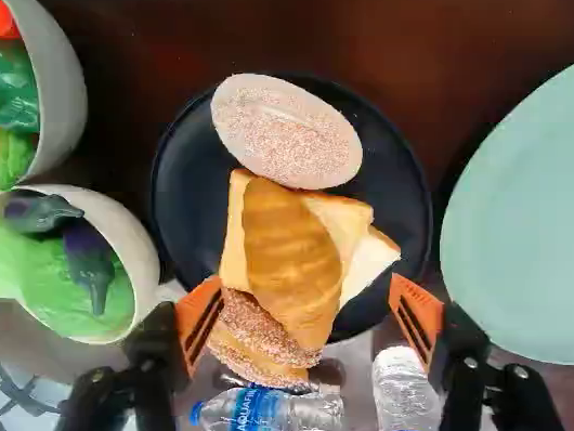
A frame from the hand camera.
From the oval roll at (288, 130) to the sesame-covered bread at (253, 345) it is 17.5 cm.
The photo places the sesame-covered bread at (253, 345) at a depth of 21.7 cm.
Measured in 3D, the distance from the surface at (114, 327) to the black plate at (191, 199) is 13.8 cm.
